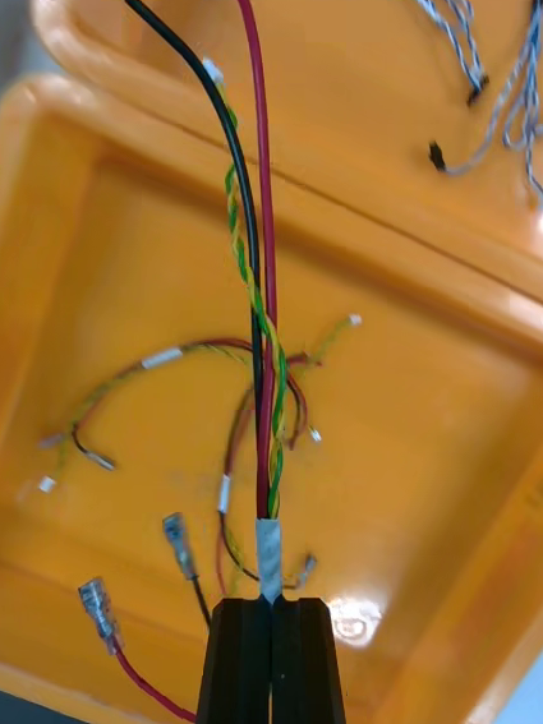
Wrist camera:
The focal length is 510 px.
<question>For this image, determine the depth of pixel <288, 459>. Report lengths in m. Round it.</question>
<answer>The camera is 0.31 metres from pixel <288, 459>.</answer>
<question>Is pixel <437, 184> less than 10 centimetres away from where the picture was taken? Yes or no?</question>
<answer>No</answer>
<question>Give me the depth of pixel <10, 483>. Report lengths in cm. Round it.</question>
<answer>I'd say 31 centimetres.</answer>
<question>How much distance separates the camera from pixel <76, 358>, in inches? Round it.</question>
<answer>It's roughly 12 inches from the lens.</answer>
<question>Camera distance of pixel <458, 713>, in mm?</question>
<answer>I'd estimate 273 millimetres.</answer>
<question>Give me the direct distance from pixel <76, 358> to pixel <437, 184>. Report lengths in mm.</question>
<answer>It's about 224 millimetres.</answer>
